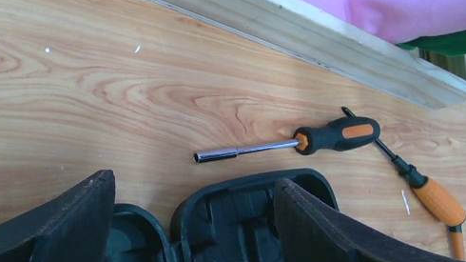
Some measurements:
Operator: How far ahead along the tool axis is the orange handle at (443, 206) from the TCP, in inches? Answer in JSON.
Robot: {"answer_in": 4.7}
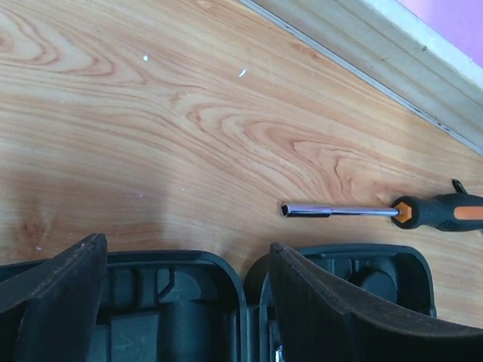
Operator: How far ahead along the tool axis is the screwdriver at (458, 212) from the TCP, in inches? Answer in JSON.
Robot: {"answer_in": 3.6}
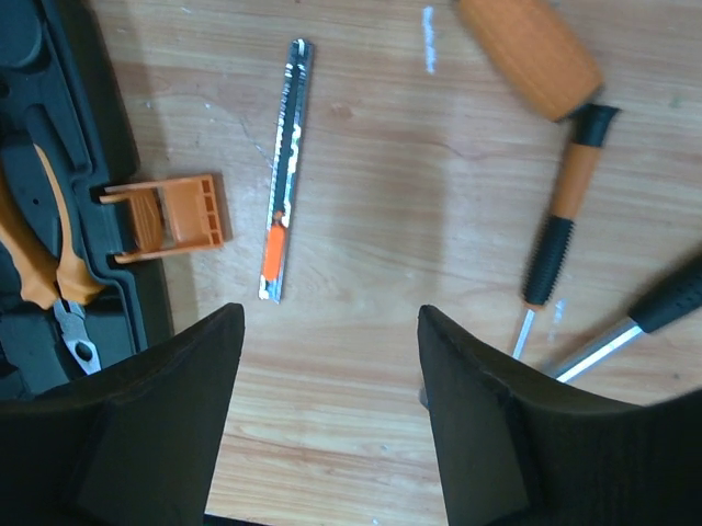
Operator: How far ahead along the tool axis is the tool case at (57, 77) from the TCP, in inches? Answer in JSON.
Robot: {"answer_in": 3.4}
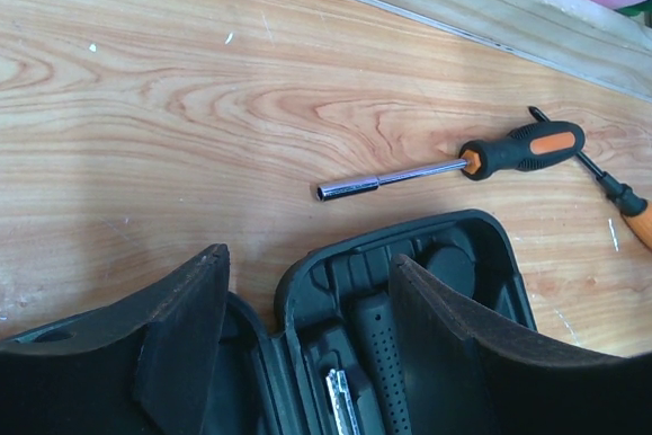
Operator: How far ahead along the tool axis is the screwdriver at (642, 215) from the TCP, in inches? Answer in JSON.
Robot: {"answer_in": 5.2}
